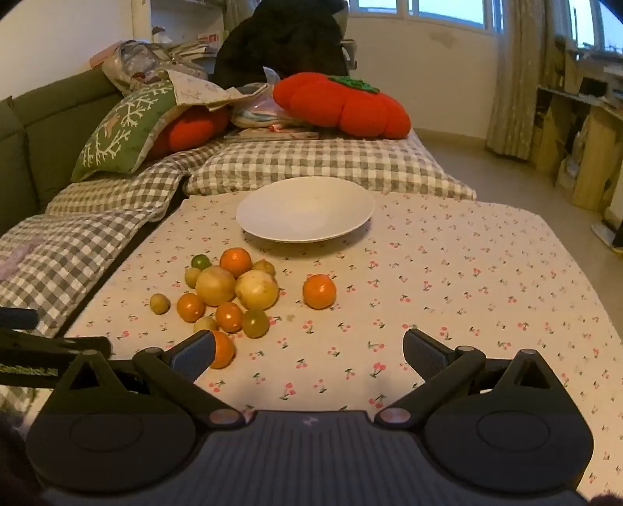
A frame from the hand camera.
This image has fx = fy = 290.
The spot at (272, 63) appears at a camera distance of 107.5 cm.
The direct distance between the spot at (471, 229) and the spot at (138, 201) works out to 65.6 cm.
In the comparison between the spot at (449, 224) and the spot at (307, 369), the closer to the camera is the spot at (307, 369).
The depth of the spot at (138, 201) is 52.8 cm.
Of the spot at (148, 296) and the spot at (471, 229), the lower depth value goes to the spot at (148, 296).
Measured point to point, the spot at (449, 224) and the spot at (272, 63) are 111.5 cm apart.
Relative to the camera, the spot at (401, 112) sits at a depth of 63.0 cm.
